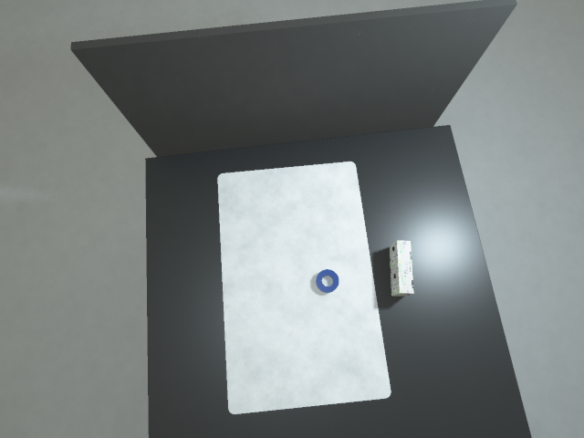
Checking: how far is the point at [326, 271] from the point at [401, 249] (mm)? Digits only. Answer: 211
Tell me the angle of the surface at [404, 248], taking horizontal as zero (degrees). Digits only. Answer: 0
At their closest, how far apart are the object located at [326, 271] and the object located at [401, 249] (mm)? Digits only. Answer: 146
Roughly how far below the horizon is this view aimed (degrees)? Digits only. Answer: 74
